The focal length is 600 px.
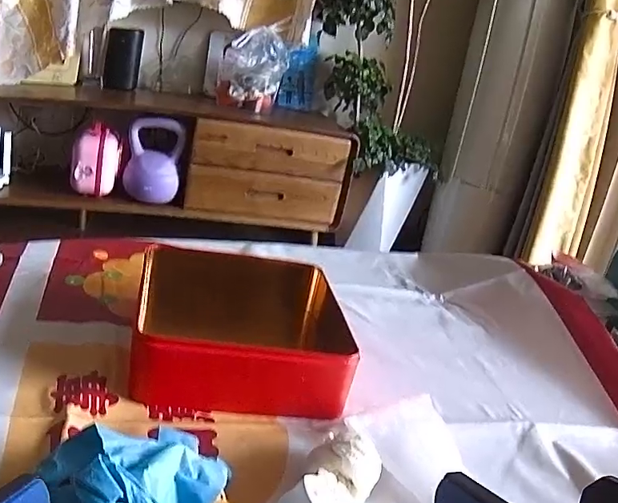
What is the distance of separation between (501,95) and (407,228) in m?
0.657

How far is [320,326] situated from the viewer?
0.593 meters

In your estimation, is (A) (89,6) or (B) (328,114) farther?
(B) (328,114)

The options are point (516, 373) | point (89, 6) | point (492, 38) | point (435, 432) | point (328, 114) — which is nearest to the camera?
point (435, 432)

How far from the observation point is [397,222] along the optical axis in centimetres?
210.4

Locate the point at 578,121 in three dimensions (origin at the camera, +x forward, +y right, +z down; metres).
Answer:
(1.767, 0.868, -0.437)

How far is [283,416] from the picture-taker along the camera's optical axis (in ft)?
1.557

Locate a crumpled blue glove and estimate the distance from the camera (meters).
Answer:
(142,500), 0.298 meters

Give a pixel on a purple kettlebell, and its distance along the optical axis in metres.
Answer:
[155,161], 1.785 metres

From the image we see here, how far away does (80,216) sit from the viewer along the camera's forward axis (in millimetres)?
1943

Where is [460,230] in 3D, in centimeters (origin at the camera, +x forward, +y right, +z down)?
(209.8, 54.1, -8.4)

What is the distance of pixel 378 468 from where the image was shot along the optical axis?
1.295ft

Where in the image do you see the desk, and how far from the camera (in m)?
(490, 323), 0.730 m

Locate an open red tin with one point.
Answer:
(242,336)

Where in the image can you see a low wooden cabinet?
(62, 98)

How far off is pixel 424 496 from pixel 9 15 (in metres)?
1.853

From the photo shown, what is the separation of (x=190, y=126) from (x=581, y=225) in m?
1.313

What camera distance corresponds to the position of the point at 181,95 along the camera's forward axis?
6.375 feet

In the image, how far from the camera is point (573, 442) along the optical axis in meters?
0.528

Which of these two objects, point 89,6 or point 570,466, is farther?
point 89,6

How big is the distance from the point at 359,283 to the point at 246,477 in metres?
0.405

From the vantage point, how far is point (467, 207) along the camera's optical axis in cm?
206.3
